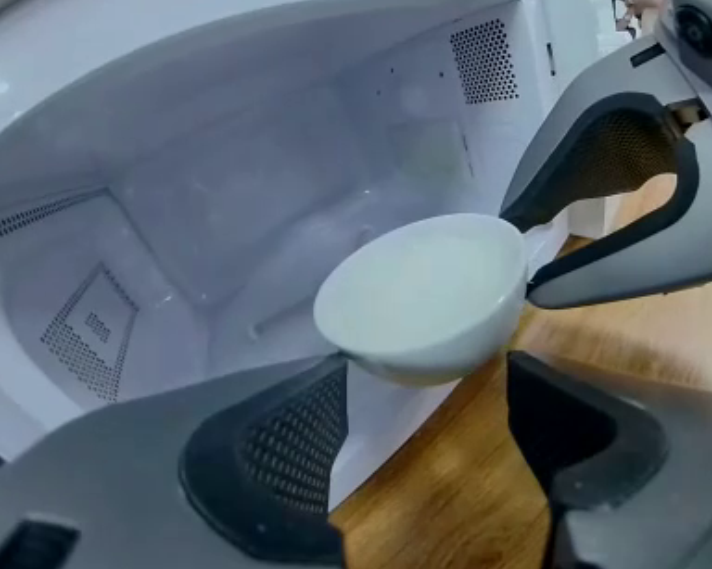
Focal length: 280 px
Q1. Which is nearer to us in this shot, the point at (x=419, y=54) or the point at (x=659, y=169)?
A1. point at (x=659, y=169)

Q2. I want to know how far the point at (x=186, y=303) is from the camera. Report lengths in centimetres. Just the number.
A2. 30.0

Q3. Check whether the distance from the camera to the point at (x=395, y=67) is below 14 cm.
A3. No.

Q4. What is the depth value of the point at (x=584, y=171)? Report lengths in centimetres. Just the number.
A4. 9.3

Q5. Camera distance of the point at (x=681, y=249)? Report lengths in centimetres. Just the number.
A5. 5.0

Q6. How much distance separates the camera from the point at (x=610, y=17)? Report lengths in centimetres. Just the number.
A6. 9.3

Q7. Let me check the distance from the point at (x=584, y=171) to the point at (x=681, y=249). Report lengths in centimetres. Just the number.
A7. 6.2

